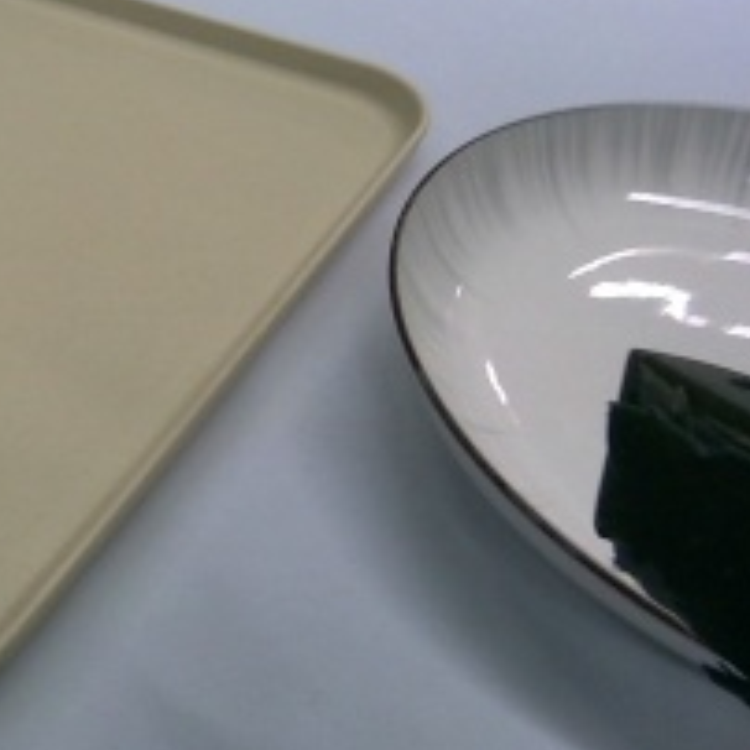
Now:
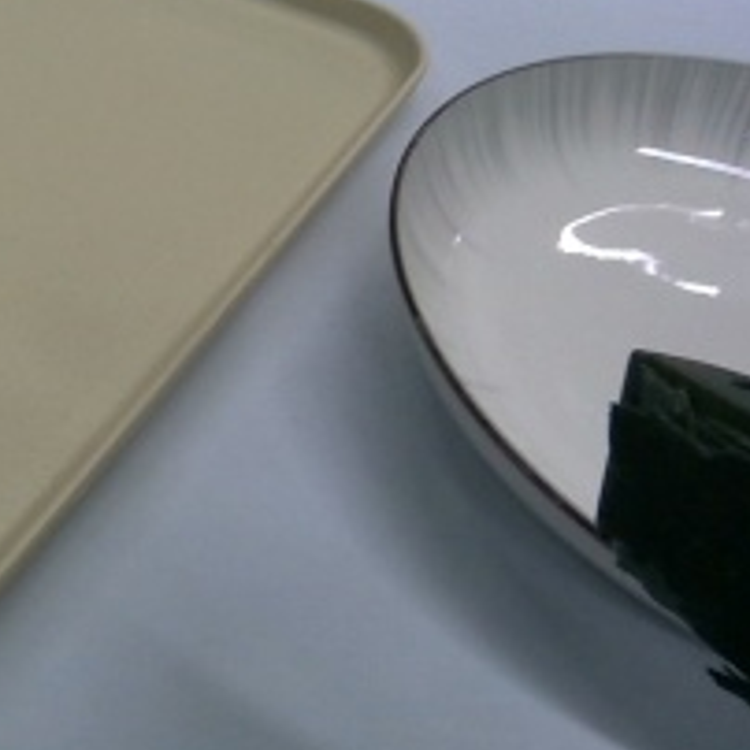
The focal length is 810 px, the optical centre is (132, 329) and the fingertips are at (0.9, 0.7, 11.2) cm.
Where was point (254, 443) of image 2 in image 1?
[267, 492]
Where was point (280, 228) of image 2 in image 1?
[288, 283]
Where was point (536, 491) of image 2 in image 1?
[539, 532]
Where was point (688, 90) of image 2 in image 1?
[684, 137]
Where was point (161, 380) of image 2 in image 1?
[176, 433]
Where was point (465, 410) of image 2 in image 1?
[466, 454]
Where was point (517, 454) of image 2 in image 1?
[519, 497]
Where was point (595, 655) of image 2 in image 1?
[604, 691]
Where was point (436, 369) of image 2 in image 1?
[437, 415]
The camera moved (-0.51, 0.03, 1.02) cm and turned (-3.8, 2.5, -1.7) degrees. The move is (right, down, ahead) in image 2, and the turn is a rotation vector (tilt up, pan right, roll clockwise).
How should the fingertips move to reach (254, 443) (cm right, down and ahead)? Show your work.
Same point in image 1: (267, 492)
Lens distortion: small
Corrected for the turn = (267, 492) rotated by (3.8, -2.5, 1.7) degrees = (226, 439)
Shift in x = 226 − 254 = -28 px
Pixels from centre = 226 − 132 = 94 px
Depth = (focal length × move right − pixels from centre × move ahead) / shift = (810 × (-0.51) − 94 × 1.02) / (-28) = (-413.1 − 95.88) / (-28) = -508.98 / (-28) = 18.2 cm
Right of the camera = (x − centre x) × depth / focal length = (254 − 132) × 18.2 / 810 = 2.7 cm
Down from the camera = (y − centre y) × depth / focal length = (443 − 329) × 18.2 / 810 = 2.6 cm
From the fingertips = (right, down, depth) − fingertips = (2.7, 2.6, 18.2) − (0.9, 0.7, 11.2) = (1.8, 1.9, 7.0) cm
Is that point where the fingertips would close? no
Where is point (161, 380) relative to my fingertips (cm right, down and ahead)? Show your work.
Same point in image 1: (176, 433)
Lens distortion: small
Corrected for the turn = (176, 433) rotated by (3.8, -2.5, 1.7) degrees = (138, 379)
Shift in x = 138 − 161 = -23 px
Pixels from centre = 138 − 132 = 6 px
Depth = (focal length × move right − pixels from centre × move ahead) / shift = (810 × (-0.51) − 6 × 1.02) / (-23) = (-413.1 − 6.12) / (-23) = -419.22 / (-23) = 18.2 cm
Right of the camera = (x − centre x) × depth / focal length = (161 − 132) × 18.2 / 810 = 0.7 cm
Down from the camera = (y − centre y) × depth / focal length = (380 − 329) × 18.2 / 810 = 1.1 cm
From the fingertips = (right, down, depth) − fingertips = (0.7, 1.1, 18.2) − (0.9, 0.7, 11.2) = (-0.2, 0.4, 7.0) cm
Is that point where the fingertips would close? no
